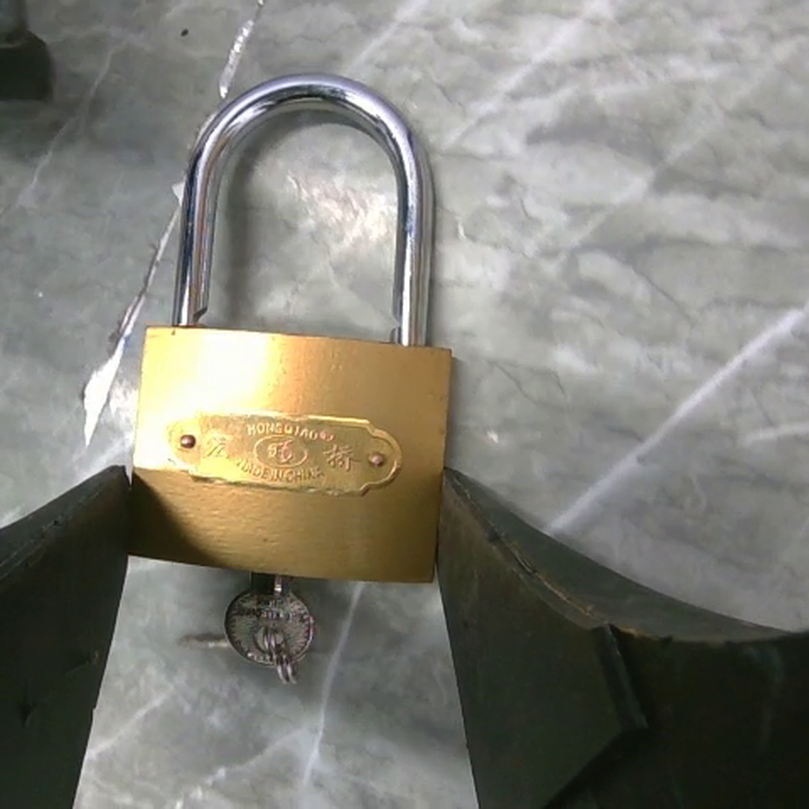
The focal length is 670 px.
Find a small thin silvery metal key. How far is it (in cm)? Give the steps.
Position in the image: (267, 622)
Edges: (236, 598), (309, 644)
Span in pixels = √((309 - 236)² + (644 - 598)²) = 86 px
Actual span ≈ 2.0 cm
Distance from the camera = focal length × actual span / span in pixels = 670 × 2.0 / 86 = 15.6 cm
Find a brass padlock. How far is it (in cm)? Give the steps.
Position in the image: (289, 450)
Edges: (278, 574), (321, 77)
Span in pixels = √((321 - 278)² + (574 - 77)²) = 499 px
Actual span ≈ 11.0 cm
Distance from the camera = focal length × actual span / span in pixels = 670 × 11.0 / 499 = 14.8 cm
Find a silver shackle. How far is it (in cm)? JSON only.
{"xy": [297, 93], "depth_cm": 15.0}
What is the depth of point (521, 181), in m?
0.14
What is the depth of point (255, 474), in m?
0.14
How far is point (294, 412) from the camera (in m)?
0.14
